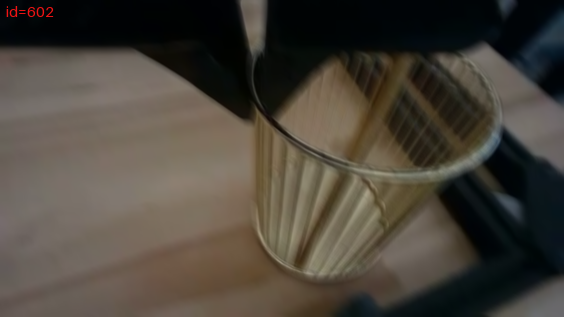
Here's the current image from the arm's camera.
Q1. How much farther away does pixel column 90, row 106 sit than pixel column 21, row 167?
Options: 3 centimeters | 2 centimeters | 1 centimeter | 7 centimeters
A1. 3 centimeters

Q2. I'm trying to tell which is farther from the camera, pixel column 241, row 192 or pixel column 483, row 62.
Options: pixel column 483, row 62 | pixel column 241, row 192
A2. pixel column 483, row 62

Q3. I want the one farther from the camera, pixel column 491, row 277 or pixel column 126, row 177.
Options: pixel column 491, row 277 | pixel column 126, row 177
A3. pixel column 126, row 177

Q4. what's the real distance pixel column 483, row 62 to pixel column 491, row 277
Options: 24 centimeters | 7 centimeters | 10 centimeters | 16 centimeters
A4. 24 centimeters

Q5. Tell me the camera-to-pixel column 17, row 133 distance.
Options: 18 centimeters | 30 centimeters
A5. 18 centimeters

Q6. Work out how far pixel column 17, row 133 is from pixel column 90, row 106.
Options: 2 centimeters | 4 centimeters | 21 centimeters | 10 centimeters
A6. 4 centimeters

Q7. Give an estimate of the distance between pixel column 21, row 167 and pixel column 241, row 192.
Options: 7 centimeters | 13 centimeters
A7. 13 centimeters

